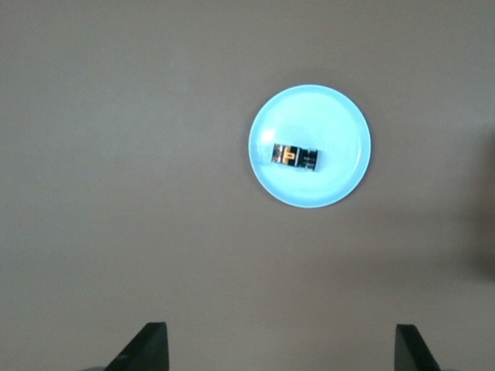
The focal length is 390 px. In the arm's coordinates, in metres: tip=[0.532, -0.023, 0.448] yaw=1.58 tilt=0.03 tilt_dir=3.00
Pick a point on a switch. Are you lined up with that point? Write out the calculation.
Switch: at (294, 156)
Spot straight below the gripper: (298, 223)
Gap right in the image ≈ -0.003 m
Gap up in the image ≈ 0.104 m
Image right, in the arm's axes = (cos(yaw), sin(yaw)) = (cos(1.58), sin(1.58)) = (-0.009, 1.000)
Image up, in the arm's axes = (-sin(yaw), cos(yaw)) = (-1.000, -0.009)
Move = gap right × image right + gap up × image up = -0.003 × (-0.009, 1.000) + 0.104 × (-1.000, -0.009) = (-0.104, -0.004) m
New position = tip + move = (0.532, -0.023) + (-0.104, -0.004) = (0.428, -0.027) m
Length of the move = √((-0.104)² + (-0.004)²) = 0.104 m
Lined up (within 0.02 m)? 0.104 ≥ 0.02, so no
